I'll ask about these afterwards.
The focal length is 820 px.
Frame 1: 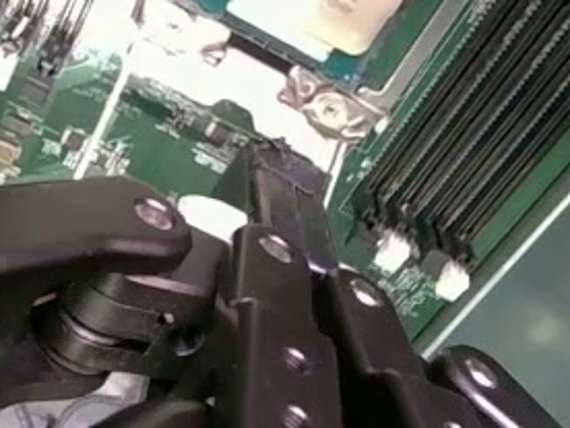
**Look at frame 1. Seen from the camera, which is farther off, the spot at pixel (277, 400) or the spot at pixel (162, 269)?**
spot at pixel (162, 269)

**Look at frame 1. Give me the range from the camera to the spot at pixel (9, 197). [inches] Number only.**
4.0

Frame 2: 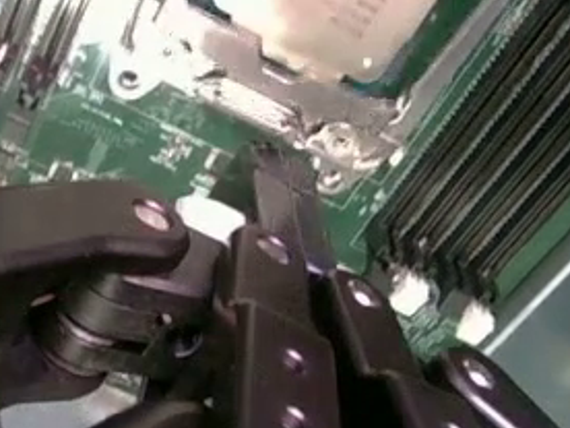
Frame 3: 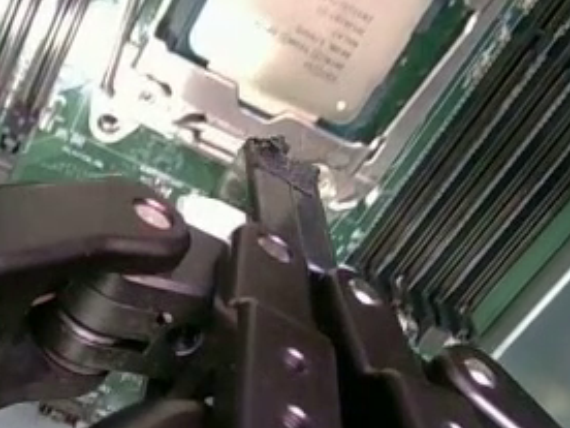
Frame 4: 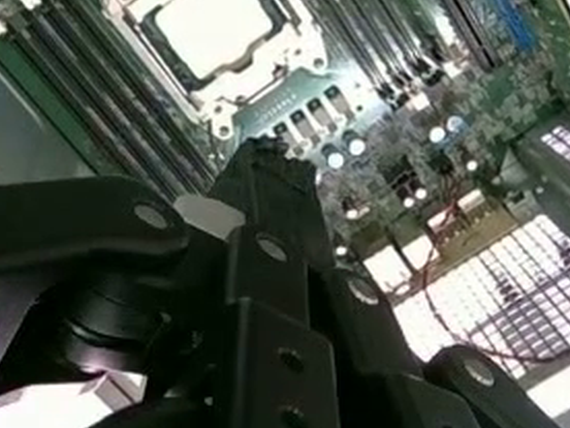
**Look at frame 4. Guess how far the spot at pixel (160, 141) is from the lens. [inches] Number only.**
15.8

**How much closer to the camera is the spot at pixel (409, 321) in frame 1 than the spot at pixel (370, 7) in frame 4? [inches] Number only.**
4.9

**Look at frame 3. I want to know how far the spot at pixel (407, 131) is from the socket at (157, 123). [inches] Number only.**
2.3

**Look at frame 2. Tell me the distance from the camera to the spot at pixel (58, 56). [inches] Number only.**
7.4

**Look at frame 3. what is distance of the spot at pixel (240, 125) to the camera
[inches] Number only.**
7.6

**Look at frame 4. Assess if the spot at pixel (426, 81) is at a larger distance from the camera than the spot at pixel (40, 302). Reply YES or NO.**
YES

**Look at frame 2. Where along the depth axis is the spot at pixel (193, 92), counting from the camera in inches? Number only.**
7.5

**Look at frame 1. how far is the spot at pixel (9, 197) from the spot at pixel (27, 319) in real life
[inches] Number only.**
0.7

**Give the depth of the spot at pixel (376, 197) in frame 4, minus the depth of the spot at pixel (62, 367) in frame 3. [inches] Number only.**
12.8

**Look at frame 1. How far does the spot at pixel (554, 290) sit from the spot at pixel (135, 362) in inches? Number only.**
5.5

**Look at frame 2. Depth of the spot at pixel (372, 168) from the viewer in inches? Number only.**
8.1

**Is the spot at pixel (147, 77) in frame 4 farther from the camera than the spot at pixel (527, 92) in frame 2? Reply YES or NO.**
YES

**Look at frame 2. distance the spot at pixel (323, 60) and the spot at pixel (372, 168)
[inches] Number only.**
1.3

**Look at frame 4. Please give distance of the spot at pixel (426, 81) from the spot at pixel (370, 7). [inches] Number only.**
1.8

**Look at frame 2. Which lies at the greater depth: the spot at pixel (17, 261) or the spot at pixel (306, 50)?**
spot at pixel (306, 50)

